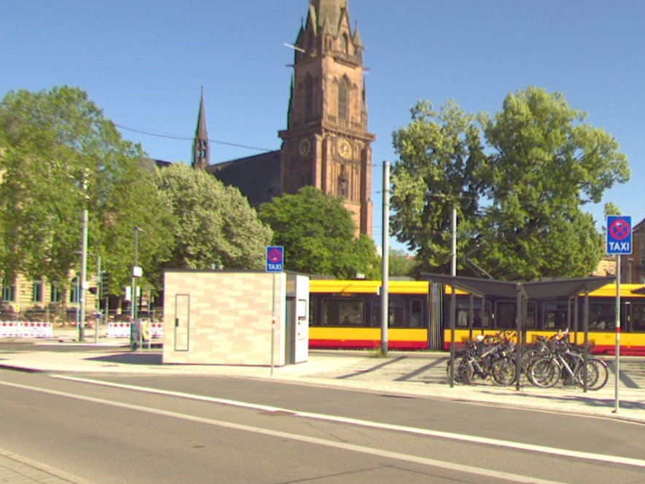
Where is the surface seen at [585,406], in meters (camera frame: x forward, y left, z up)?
(12.48, -4.72, -2.88)

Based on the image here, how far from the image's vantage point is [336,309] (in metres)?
36.2

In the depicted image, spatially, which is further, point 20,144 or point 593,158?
point 20,144

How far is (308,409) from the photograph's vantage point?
12853 mm

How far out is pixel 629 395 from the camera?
14932mm

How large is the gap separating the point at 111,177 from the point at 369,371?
47.7 m

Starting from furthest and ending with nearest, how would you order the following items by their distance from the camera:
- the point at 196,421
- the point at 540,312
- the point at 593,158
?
the point at 593,158
the point at 540,312
the point at 196,421

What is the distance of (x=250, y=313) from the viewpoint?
74.1 feet

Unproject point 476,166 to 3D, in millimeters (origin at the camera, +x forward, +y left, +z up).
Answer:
(64883, -13756, 6693)

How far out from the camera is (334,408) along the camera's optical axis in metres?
12.7

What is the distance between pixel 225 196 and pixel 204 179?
8.82ft

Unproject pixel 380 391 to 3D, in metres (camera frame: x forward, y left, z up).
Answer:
(15.34, -1.24, -3.06)

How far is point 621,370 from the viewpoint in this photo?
21335 millimetres

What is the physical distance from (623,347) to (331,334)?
1309cm

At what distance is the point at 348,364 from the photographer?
24.9 metres

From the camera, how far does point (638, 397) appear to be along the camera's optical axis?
1468cm

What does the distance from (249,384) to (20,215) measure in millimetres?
58584

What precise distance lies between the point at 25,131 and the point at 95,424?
60994 mm

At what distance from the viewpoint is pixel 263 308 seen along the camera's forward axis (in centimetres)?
2249

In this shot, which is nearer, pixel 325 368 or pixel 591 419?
pixel 591 419

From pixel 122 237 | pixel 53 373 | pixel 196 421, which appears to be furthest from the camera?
pixel 122 237

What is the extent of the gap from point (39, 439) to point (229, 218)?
68.5 metres

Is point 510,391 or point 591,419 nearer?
point 591,419
